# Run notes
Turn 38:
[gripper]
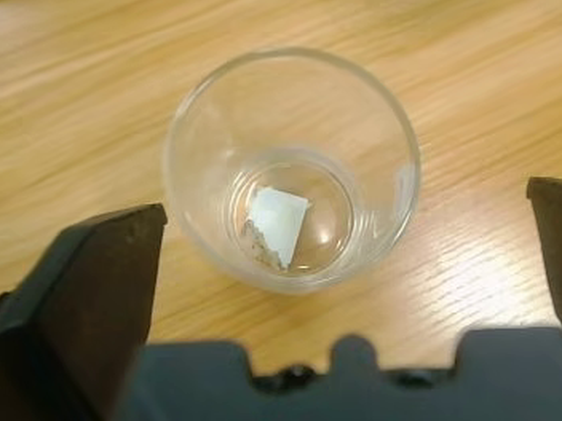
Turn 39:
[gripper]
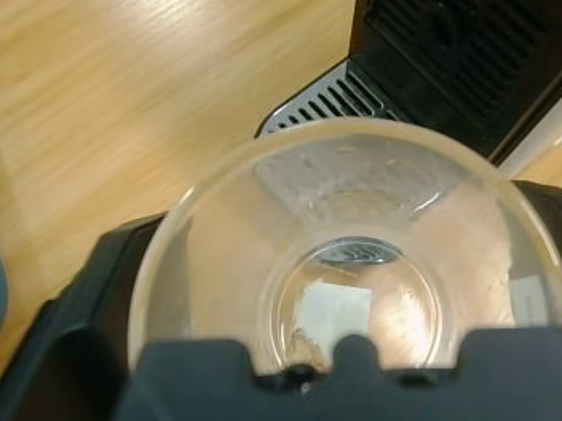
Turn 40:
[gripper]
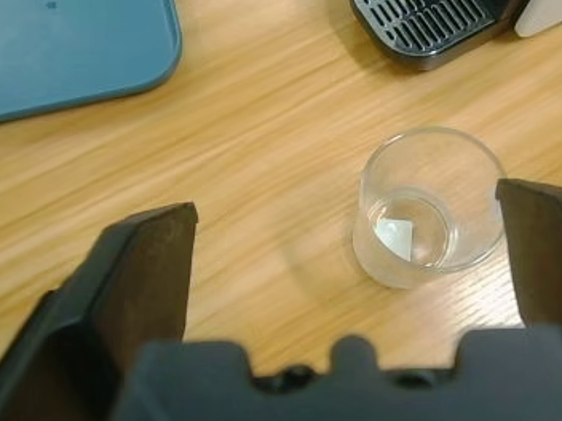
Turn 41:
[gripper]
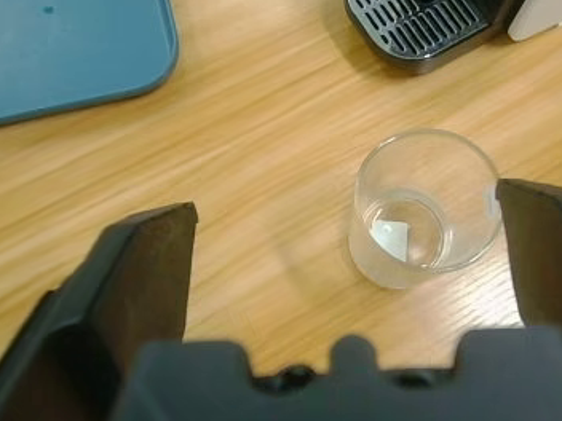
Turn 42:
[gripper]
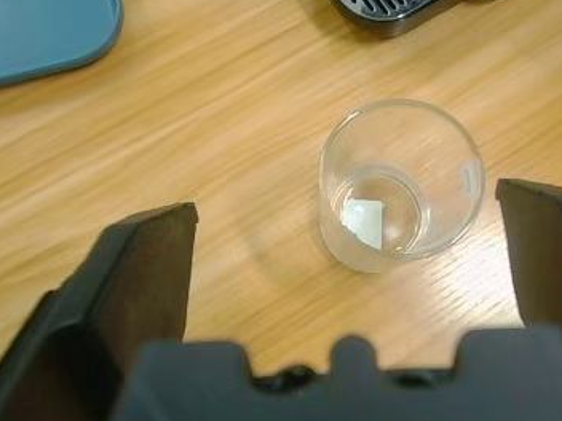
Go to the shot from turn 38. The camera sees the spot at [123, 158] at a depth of 21.9 centimeters.
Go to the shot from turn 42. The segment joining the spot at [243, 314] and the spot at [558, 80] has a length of 24.7 centimeters.
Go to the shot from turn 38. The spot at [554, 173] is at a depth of 21.9 centimeters.
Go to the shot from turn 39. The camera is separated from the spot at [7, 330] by 21.4 centimeters.
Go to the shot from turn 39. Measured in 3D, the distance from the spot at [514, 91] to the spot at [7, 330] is 22.3 centimeters.
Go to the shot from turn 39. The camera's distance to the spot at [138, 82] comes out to 25.6 centimeters.
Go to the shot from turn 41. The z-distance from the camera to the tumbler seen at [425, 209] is 29.6 centimeters.
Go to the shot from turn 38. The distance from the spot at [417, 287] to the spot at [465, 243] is 3.2 centimeters.
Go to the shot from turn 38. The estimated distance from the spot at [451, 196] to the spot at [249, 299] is 10.4 centimeters.
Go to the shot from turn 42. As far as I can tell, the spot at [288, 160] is 28.5 centimeters from the camera.
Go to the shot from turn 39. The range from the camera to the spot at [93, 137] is 24.5 centimeters.
